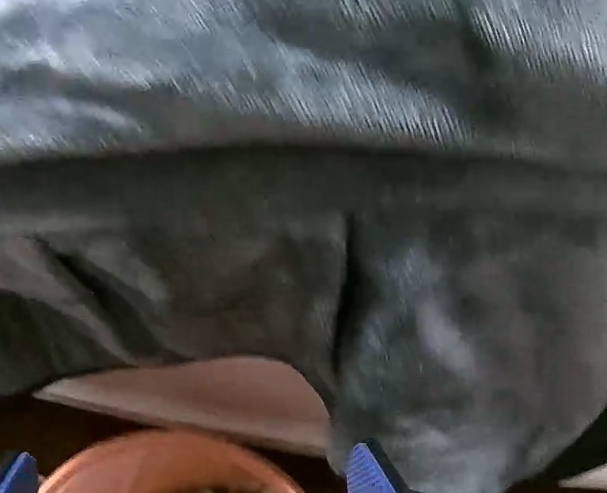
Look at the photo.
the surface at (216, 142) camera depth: 0.110 m
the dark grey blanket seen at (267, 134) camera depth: 0.105 m
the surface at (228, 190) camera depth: 0.121 m
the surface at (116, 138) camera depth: 0.112 m
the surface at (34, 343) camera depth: 0.236 m
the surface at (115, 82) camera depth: 0.105 m
